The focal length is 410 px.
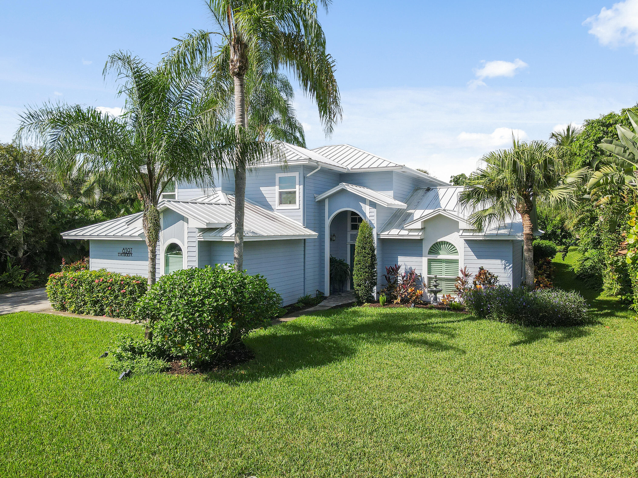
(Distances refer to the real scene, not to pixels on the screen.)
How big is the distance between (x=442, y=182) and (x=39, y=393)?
60.8 ft

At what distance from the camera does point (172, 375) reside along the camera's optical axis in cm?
795

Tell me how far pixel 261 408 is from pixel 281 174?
37.1 ft

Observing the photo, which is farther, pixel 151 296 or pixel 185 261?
pixel 185 261

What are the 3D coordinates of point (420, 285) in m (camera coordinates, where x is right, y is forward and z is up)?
(3.95, 15.75, -1.82)

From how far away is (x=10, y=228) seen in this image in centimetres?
1953

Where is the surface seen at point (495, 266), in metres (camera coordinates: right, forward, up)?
(6.26, 14.41, -0.99)

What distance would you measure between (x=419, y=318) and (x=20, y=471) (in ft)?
34.3

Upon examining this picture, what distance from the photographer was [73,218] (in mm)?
23031

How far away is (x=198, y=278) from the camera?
827cm

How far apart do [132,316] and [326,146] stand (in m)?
13.7

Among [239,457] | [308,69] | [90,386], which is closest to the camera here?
[239,457]

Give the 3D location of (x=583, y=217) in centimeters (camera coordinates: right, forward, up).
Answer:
(1096, 1686, 91)

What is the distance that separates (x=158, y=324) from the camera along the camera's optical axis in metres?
7.72

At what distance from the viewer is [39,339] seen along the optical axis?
10492mm

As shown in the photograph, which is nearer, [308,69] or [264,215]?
[308,69]

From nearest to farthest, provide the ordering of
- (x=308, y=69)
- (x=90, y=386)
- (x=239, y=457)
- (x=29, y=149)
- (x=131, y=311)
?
(x=239, y=457)
(x=90, y=386)
(x=308, y=69)
(x=131, y=311)
(x=29, y=149)

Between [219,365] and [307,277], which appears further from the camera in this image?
[307,277]

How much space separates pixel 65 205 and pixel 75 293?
11.5 meters

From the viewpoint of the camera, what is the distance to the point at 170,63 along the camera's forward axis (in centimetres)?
1009

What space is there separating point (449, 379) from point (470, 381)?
1.25 feet

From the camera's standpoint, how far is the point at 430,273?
1561cm

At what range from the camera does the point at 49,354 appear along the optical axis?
9297mm
